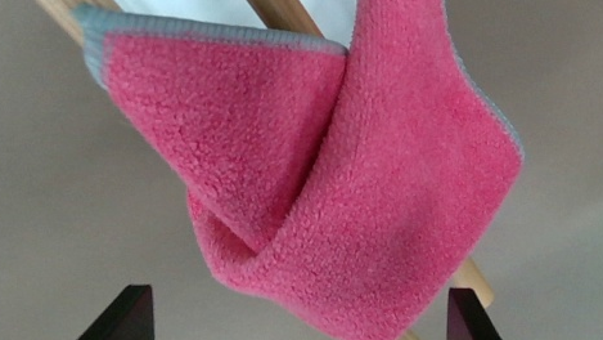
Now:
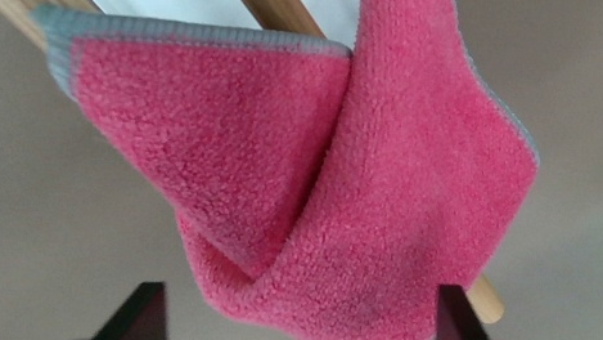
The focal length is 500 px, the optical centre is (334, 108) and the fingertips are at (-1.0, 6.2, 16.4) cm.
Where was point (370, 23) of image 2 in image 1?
[364, 25]
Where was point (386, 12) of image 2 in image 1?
[378, 14]
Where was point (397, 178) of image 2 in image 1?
[387, 164]
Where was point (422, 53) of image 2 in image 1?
[411, 52]
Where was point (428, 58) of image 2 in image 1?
[417, 57]
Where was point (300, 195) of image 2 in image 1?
[299, 176]
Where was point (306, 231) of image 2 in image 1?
[304, 208]
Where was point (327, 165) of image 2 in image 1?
[323, 150]
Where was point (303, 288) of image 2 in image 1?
[301, 260]
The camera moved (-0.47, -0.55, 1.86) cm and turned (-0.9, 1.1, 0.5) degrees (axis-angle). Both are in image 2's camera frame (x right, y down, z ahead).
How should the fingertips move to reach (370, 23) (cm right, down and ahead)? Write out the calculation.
Match in image 1: (364, 25)
Lens distortion: small, but the parallax is too slight for a reliable depth
Depth ≈ 16.6 cm
Right of the camera = (x - centre x) · depth / focal length = (370 - 334) · 16.6 / 500 = 1.2 cm
Down from the camera = (y - centre y) · depth / focal length = (23 - 108) · 16.6 / 500 = -2.8 cm
Offset = (right, down, depth) - fingertips = (1.2, -2.8, 16.6) - (-1.0, 6.2, 16.4) = (2.2, -9.0, 0.2) cm
Between the fingers? no
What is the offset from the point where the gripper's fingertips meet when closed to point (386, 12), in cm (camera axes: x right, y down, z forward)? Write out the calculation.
Match in image 1: (378, 14)
Lens distortion: small
Corrected for the turn = (378, 14) rotated by (0.9, -1.1, -0.5) degrees = (368, 6)
Shift in x = 368 - 386 = -18 px
Pixels from centre = 368 - 334 = 34 px
Depth = (focal length · move right - pixels from centre · move ahead) / shift = (500 · (-0.47) - 34 · 1.86) / (-18) = (-235 - 63.24) / (-18) = -298.24 / (-18) = 16.6 cm
Right of the camera = (x - centre x) · depth / focal length = (386 - 334) · 16.6 / 500 = 1.7 cm
Down from the camera = (y - centre y) · depth / focal length = (12 - 108) · 16.6 / 500 = -3.2 cm
Offset = (right, down, depth) - fingertips = (1.7, -3.2, 16.6) - (-1.0, 6.2, 16.4) = (2.7, -9.4, 0.2) cm
Between the fingers? no
